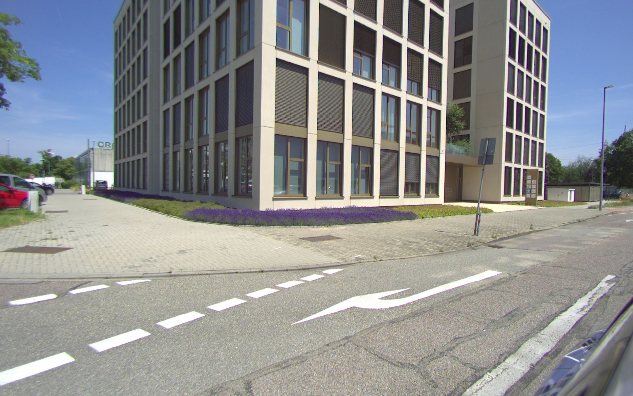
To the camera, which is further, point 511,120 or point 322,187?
point 511,120

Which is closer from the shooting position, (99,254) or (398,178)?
(99,254)

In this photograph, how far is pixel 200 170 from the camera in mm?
21828

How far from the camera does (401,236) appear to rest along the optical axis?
11169 millimetres

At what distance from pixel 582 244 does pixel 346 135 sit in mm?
11873

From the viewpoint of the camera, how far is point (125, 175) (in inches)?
1560

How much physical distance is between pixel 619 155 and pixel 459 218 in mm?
82979

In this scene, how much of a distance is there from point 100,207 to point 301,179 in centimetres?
1172

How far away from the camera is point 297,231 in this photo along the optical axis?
11.0m

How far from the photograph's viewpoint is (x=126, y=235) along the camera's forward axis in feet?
31.2

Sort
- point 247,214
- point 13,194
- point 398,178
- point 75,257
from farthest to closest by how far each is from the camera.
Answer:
point 398,178
point 13,194
point 247,214
point 75,257

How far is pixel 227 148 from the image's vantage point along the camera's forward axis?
1784 centimetres

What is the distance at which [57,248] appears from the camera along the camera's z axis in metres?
7.68

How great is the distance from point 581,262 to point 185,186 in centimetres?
2262

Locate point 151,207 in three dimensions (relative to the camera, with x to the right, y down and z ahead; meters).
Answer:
(-8.48, 0.66, 17.24)

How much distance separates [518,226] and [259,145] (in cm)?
1204

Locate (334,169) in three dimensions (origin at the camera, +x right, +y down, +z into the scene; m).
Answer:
(1.27, -1.41, 19.11)

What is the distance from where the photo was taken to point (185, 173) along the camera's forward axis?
2387 cm

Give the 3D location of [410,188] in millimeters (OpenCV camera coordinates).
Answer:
(7066, -409, 23542)

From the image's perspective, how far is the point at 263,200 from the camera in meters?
15.5

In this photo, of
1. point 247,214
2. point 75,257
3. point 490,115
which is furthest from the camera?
point 490,115

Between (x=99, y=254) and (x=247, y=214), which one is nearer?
(x=99, y=254)

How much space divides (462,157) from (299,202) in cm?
2129
